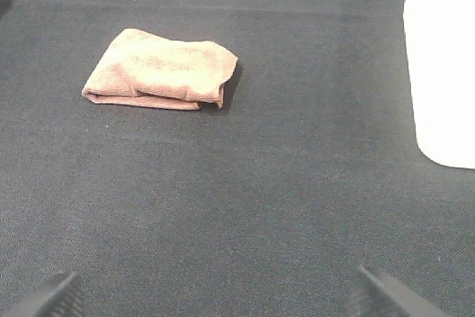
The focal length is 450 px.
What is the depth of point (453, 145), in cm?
44.0
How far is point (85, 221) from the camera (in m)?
0.437
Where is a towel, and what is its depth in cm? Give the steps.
Pixel: (150, 70)
Edge pixels: (97, 64), (231, 75)
Size in pixels = √((231 − 97)² + (75 − 64)²) = 134 px
True size ≈ 16.9 cm
Depth = focal length × true size ÷ size in pixels = 450 × 16.9 ÷ 134 = 56.8 cm
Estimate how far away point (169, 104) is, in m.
0.536
